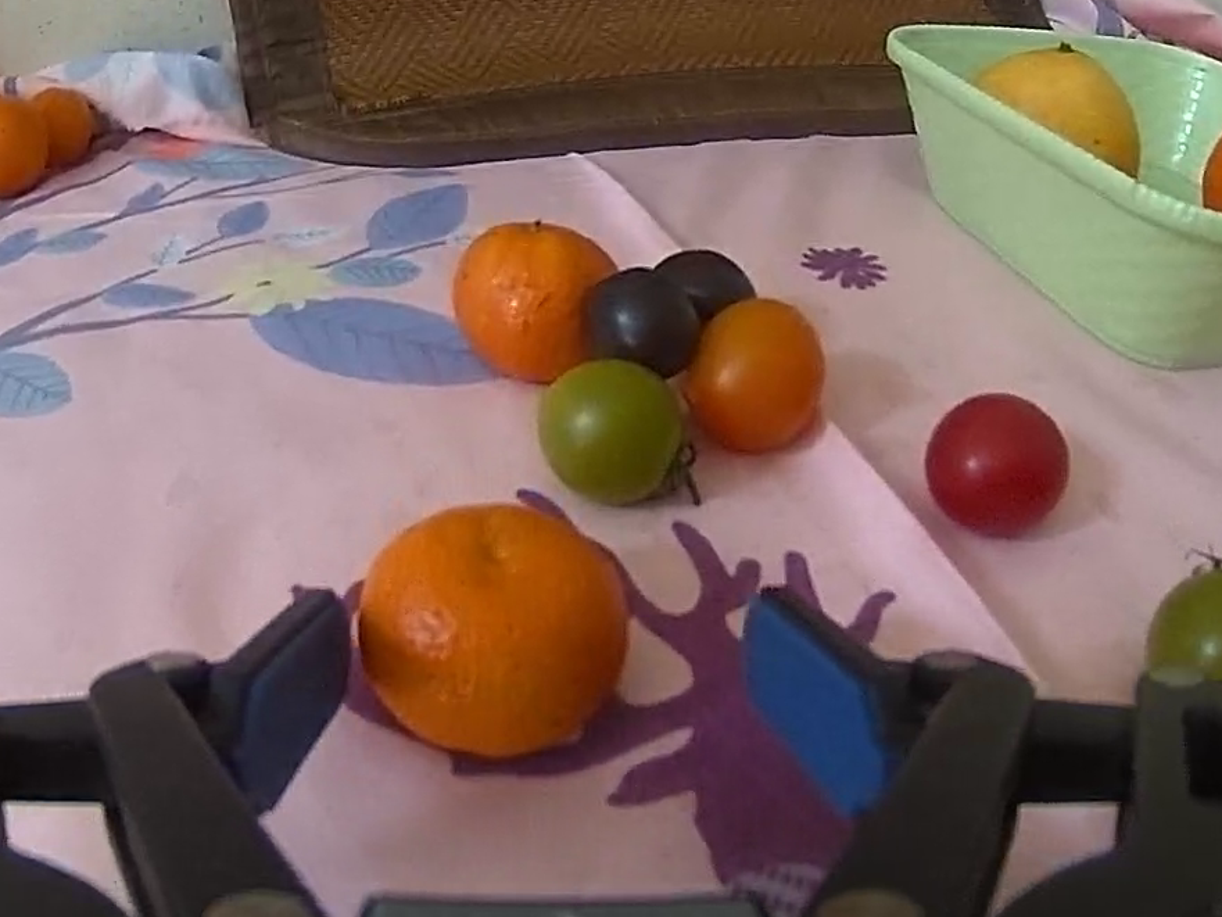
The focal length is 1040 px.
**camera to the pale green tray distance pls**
22.7 cm

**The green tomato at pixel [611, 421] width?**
2.8 cm

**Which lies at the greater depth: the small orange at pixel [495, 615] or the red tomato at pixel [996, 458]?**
The red tomato

